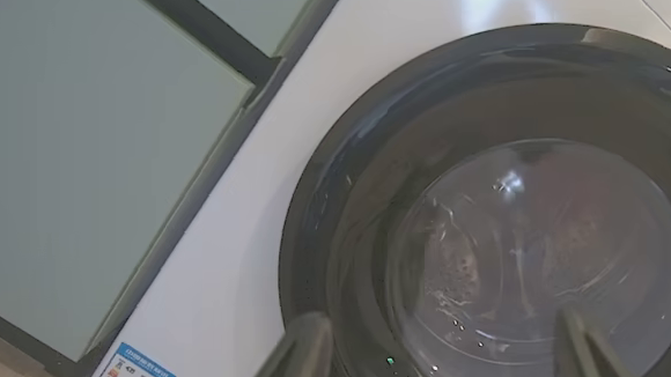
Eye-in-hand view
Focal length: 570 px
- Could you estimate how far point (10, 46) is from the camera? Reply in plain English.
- Close to 57.5cm.
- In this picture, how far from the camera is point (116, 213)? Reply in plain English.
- Around 60.8cm.
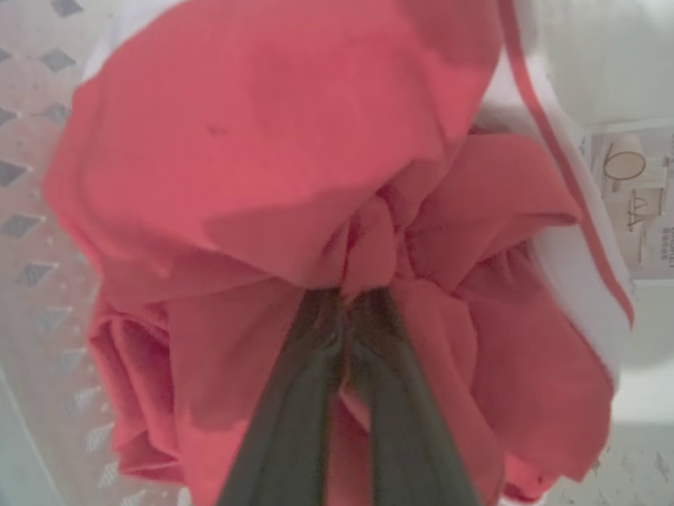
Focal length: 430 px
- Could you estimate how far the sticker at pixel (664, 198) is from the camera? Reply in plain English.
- Close to 14.5cm.
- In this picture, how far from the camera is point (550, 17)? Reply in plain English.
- Around 12.7cm.
